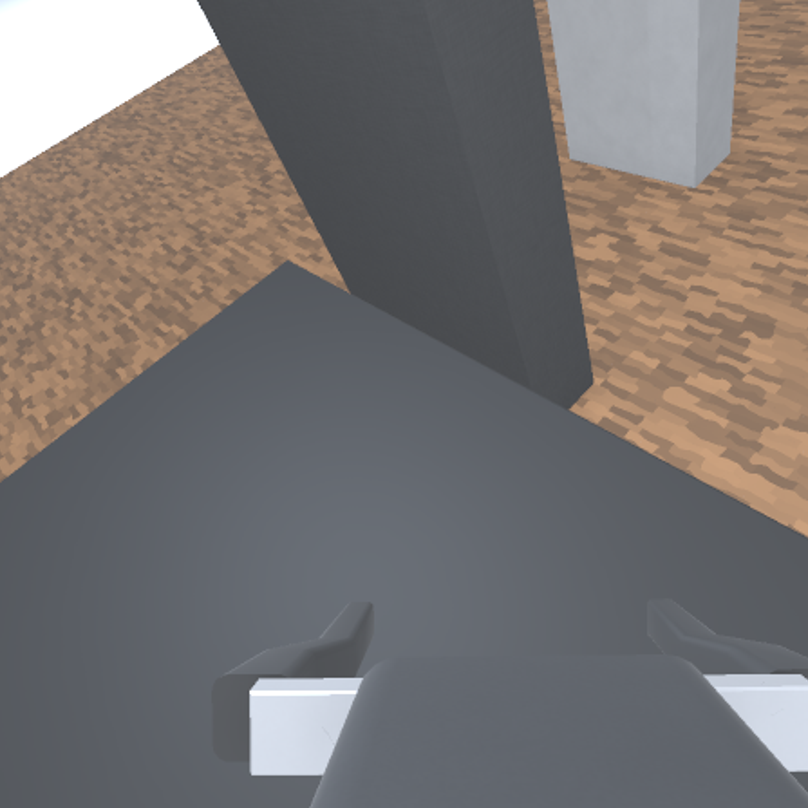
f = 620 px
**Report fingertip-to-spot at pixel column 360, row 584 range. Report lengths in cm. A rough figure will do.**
14

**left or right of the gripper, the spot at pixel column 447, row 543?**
left

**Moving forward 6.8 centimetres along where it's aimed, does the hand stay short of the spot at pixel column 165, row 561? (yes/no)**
Yes.

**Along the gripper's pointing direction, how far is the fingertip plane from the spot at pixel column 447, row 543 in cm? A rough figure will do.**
12

